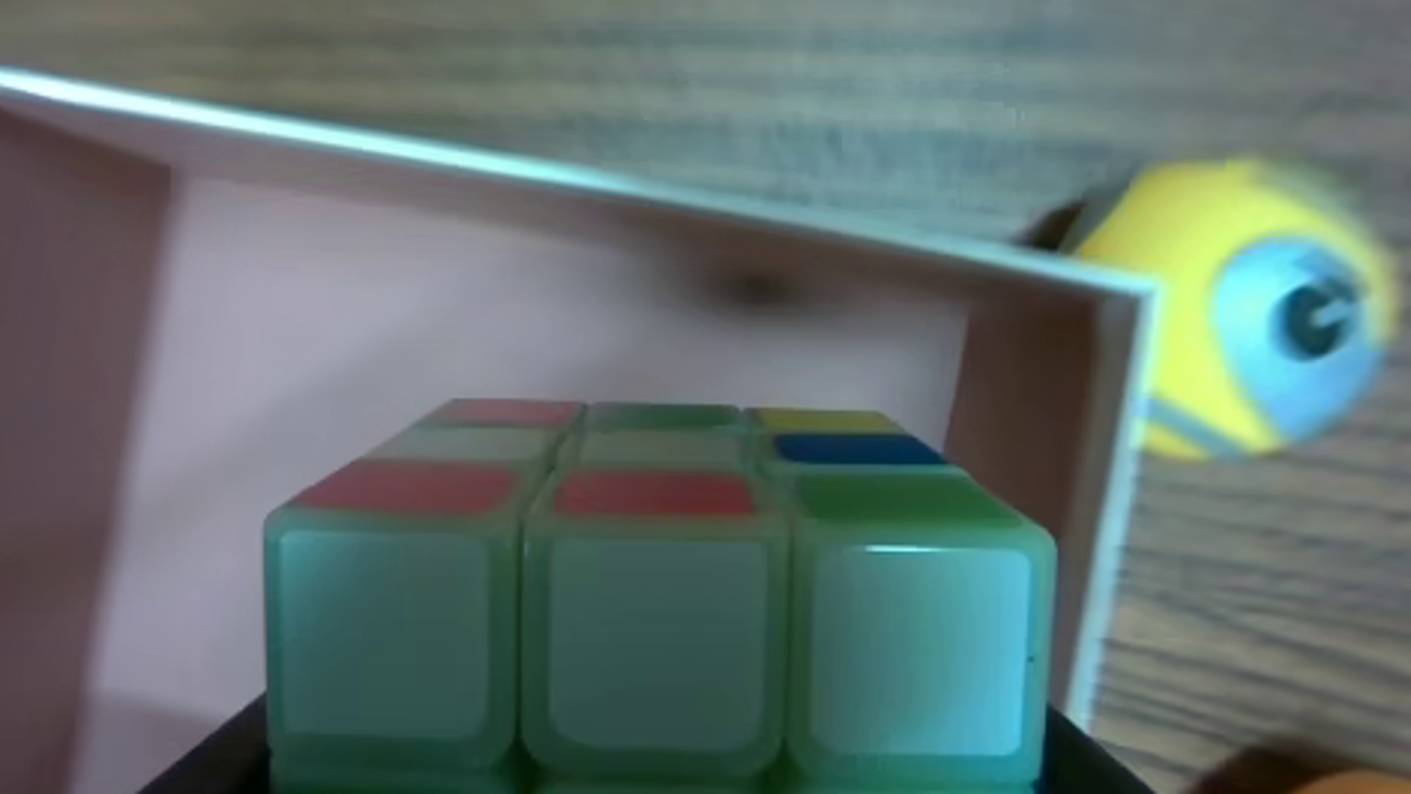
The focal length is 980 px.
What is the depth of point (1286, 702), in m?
0.214
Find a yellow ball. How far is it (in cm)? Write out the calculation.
Location: (1271, 268)
Endpoints: (1192, 163), (1303, 435)
Size in pixels = sqrt((1303 - 1192)^2 + (435 - 163)^2) = 294 px
Real size: about 5.1 cm
Depth = focal length * real size / size in pixels = 980 * 5.1 / 294 = 17.0 cm
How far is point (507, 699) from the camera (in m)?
0.069
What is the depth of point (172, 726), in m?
0.233
